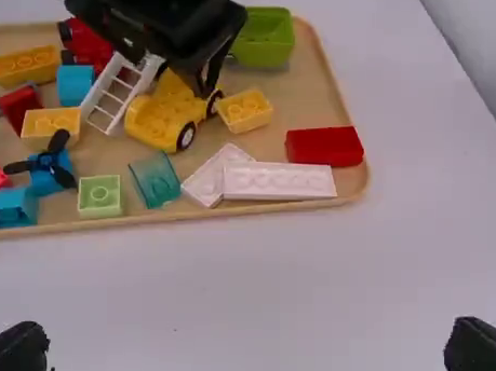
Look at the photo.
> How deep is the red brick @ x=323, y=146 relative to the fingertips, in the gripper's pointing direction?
Close to 28.9 centimeters.
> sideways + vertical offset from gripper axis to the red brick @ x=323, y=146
It's 6.7 centimeters right and 5.9 centimeters down.
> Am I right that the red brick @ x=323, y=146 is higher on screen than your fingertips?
Yes.
